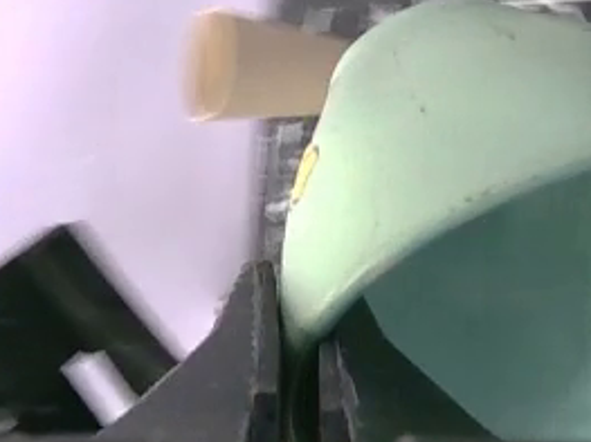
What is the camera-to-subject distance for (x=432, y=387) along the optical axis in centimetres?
8.7

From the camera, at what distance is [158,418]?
8.1cm

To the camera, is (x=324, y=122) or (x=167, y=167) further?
(x=167, y=167)

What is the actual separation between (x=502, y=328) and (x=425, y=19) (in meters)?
0.062

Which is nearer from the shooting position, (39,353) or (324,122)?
(324,122)

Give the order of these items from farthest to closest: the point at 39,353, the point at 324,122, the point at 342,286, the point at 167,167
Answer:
the point at 167,167, the point at 39,353, the point at 324,122, the point at 342,286

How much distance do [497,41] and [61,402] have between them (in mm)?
284

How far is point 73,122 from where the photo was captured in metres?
0.889

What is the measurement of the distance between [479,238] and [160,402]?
9.5 centimetres

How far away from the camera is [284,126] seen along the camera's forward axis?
833 mm

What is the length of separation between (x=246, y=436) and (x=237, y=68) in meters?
0.589

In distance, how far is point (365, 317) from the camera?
0.111 m

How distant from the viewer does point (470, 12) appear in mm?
136

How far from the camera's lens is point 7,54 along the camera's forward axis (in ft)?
2.789

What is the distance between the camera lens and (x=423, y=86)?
0.122 meters

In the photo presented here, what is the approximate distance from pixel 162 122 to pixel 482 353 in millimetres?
794

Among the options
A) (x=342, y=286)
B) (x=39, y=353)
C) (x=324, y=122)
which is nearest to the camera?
(x=342, y=286)

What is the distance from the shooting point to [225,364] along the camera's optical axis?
0.313 ft

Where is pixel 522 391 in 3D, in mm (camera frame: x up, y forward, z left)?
(-31, 164, -42)

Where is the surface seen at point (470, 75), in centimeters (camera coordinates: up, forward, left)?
(2.0, 11.9, -2.4)

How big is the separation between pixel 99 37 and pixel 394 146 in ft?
2.683

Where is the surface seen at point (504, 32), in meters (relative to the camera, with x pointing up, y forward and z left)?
(0.028, 0.127, -0.031)
